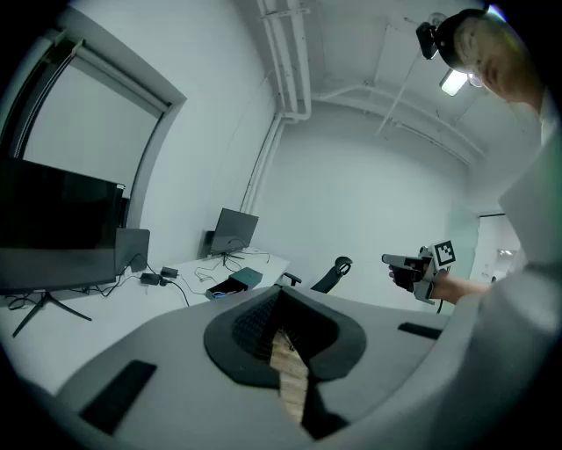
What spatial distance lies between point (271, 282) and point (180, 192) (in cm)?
97.3

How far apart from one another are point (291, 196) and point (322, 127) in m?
1.314

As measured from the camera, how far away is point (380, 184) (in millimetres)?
1673

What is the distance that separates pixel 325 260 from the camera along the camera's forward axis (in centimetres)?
179.2

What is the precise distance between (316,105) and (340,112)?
0.463 metres

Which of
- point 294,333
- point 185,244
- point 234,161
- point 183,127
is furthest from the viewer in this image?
point 234,161

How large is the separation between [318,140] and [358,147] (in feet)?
2.159

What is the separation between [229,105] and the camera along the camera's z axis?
86.8 cm

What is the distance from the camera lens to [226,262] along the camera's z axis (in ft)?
3.727

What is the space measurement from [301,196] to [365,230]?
1.052m

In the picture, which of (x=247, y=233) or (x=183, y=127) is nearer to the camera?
(x=183, y=127)

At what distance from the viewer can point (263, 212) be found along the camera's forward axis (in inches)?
77.90

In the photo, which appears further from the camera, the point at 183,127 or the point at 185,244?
the point at 185,244

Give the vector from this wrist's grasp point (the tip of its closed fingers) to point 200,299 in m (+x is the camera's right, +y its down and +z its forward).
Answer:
(-0.420, 0.340, 0.466)

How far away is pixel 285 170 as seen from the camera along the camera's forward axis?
194.6cm

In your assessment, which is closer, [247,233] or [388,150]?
[247,233]

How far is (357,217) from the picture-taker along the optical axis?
172.9 centimetres

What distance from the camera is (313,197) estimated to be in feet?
6.093

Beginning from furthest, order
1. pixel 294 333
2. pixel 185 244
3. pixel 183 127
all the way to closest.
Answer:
pixel 185 244 → pixel 183 127 → pixel 294 333

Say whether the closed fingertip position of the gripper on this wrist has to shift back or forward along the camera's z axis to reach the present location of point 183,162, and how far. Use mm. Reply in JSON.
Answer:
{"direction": "forward", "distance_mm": 602}

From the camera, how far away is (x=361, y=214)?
1721 mm

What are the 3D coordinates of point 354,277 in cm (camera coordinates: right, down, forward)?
(107.4, 77.5, 169.5)

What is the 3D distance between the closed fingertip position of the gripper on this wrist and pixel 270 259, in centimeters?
159.1

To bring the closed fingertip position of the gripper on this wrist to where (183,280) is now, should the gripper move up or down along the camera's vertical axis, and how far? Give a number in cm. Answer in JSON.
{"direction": "down", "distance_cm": 28.7}

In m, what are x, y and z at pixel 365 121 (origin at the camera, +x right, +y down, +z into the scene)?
(1.498, -1.785, 1.735)

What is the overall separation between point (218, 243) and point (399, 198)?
96.19 inches

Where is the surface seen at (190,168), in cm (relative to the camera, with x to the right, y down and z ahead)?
(-62.4, -38.7, 78.2)
